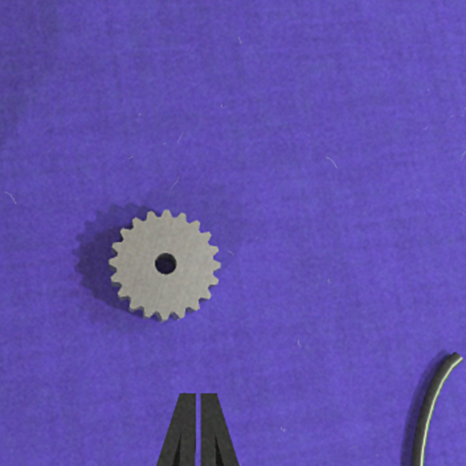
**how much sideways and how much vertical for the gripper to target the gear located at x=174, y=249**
left: 0.4 in, then up: 0.0 in

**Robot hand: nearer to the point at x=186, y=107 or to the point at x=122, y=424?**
the point at x=122, y=424

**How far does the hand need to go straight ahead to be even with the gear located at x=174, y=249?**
4.5 in

